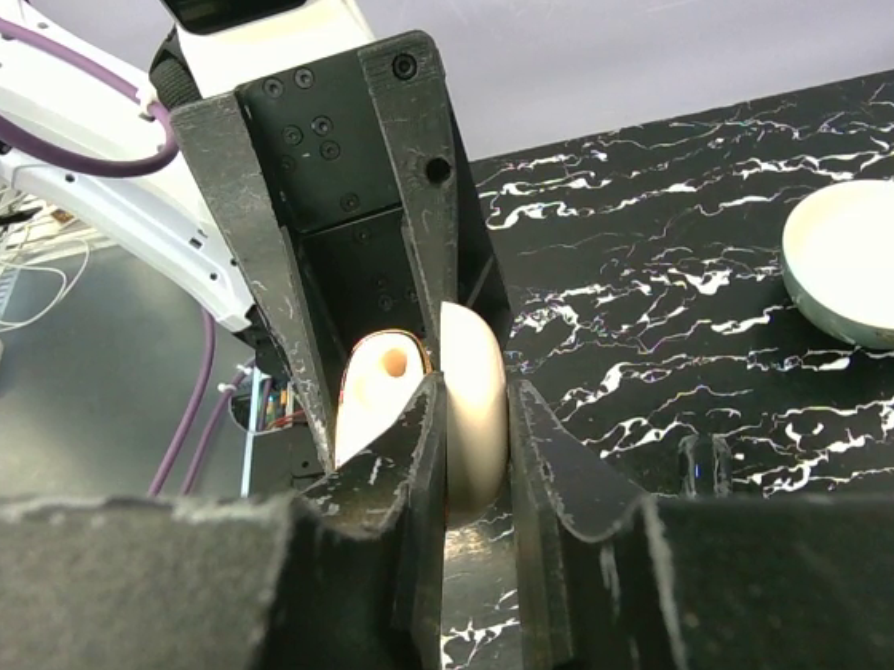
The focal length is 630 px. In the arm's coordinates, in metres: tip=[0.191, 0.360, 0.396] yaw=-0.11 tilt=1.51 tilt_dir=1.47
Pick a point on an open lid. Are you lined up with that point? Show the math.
Open lid: pixel (474, 396)
Spot straight below the gripper: (570, 639)
Gap right in the image ≈ 0.001 m
Gap up in the image ≈ -0.009 m, ignoring height (the point only appears above the landing spot because of the viewpoint)
Image right, in the arm's axes = (cos(yaw), sin(yaw)) = (cos(-0.11), sin(-0.11)) = (0.994, -0.110)
Image up, in the arm's axes = (-sin(yaw), cos(yaw)) = (0.110, 0.994)
Move = gap right × image right + gap up × image up = 0.001 × (0.994, -0.110) + (-0.009) × (0.110, 0.994) = (0.000, -0.009) m
New position = tip + move = (0.191, 0.360) + (0.000, -0.009) = (0.191, 0.351) m
Distance to move = √(0.000² + (-0.009)²) = 0.009 m
Lined up (within 0.02 m)? 0.009 < 0.02, so yes
